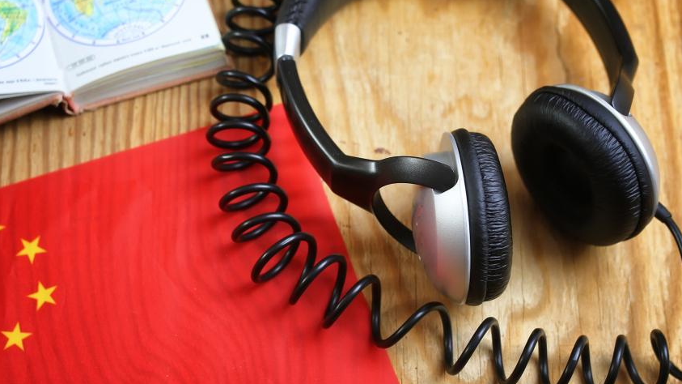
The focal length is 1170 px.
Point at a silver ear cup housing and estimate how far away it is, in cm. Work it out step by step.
Location: (445, 228)
Endpoints: (443, 135), (446, 296)
Size in pixels = √((446 - 443)² + (296 - 135)²) = 161 px
Physical size ≈ 7.7 cm
Distance from the camera = focal length · physical size / size in pixels = 1170 · 7.7 / 161 = 56.0 cm
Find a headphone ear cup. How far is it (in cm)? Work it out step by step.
Location: (486, 216)
Endpoints: (475, 132), (493, 298)
Size in pixels = √((493 - 475)² + (298 - 132)²) = 167 px
Physical size ≈ 7.9 cm
Distance from the camera = focal length · physical size / size in pixels = 1170 · 7.9 / 167 = 55.3 cm
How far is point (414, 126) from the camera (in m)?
0.674
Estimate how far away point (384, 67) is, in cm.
69.2
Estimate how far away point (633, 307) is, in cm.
62.6
